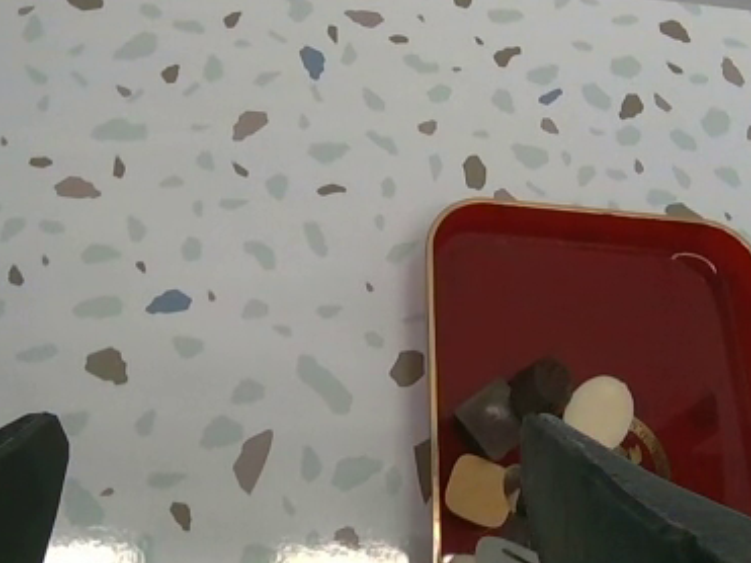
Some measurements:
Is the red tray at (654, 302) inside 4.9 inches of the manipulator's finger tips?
nope
